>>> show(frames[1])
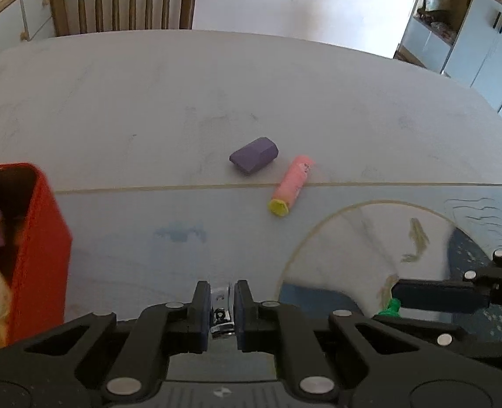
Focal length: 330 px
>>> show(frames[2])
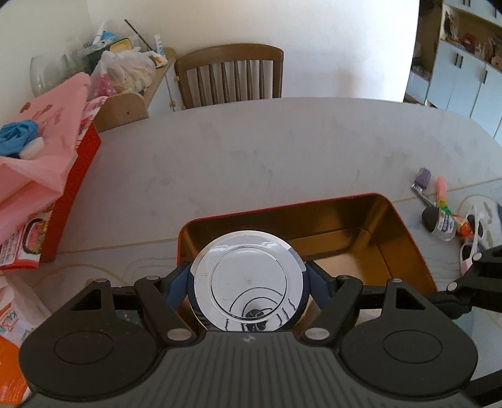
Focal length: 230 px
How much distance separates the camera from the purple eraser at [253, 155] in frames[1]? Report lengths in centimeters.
26.0 cm

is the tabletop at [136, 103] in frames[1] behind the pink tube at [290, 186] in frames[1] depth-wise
yep

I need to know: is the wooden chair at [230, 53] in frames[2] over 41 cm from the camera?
yep

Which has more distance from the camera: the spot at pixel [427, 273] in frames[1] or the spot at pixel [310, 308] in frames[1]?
the spot at pixel [427, 273] in frames[1]

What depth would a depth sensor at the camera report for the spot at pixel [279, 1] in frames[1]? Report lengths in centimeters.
97.8 cm

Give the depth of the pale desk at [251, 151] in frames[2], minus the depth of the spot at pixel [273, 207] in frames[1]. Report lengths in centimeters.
9.6 cm

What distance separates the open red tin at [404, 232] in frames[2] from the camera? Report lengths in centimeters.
16.2 cm

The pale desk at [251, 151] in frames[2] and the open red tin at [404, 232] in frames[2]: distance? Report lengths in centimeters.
23.9 cm

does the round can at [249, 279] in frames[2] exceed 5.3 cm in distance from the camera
yep

